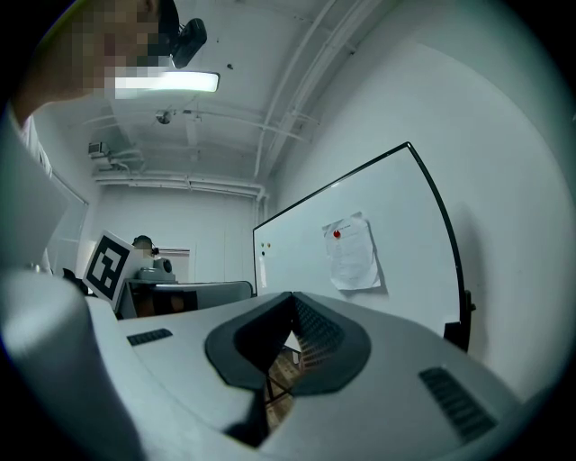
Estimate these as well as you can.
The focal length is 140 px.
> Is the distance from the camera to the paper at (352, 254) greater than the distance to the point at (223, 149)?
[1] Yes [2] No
2
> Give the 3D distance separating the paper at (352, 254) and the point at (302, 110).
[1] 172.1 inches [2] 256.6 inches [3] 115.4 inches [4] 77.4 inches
4
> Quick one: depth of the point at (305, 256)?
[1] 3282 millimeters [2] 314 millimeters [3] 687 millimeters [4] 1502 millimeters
3
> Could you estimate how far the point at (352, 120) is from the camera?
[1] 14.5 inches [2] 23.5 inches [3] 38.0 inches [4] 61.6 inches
3
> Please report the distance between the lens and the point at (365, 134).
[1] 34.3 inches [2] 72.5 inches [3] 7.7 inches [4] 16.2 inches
1
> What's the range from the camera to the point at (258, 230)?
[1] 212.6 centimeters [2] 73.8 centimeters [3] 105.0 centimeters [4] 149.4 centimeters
3
